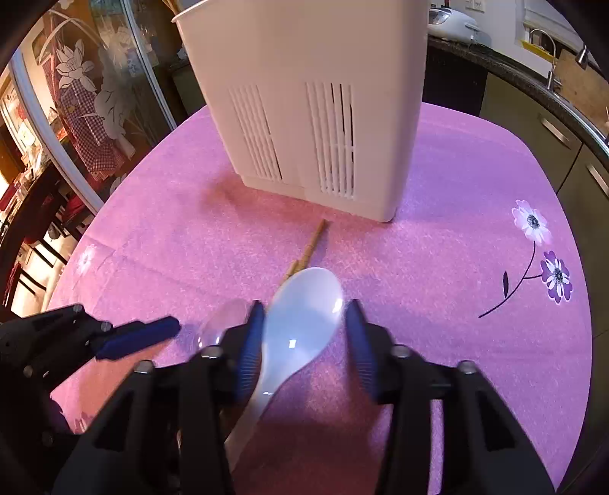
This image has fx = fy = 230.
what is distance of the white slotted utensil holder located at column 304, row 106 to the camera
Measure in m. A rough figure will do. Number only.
0.10

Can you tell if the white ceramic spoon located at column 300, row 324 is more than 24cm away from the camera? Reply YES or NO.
NO.

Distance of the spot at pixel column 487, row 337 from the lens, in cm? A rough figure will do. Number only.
10

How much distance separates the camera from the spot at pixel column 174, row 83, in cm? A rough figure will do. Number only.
100

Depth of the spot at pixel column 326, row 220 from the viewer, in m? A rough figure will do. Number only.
0.17

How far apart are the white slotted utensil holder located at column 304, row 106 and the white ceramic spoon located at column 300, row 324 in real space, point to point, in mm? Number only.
114

